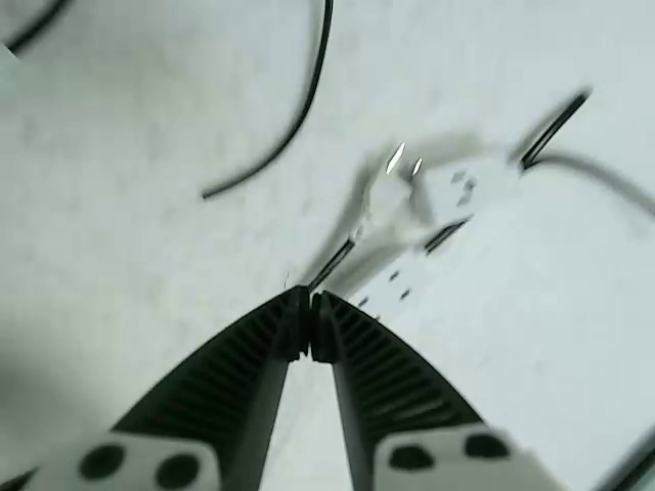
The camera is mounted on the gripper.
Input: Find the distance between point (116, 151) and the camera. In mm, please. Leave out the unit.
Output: 217
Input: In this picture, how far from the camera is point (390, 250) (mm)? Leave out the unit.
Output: 246
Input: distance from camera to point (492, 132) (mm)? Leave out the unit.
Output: 259
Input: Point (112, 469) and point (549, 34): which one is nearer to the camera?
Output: point (112, 469)
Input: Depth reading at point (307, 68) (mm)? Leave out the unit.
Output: 227
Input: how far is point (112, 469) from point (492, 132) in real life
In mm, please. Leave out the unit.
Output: 245
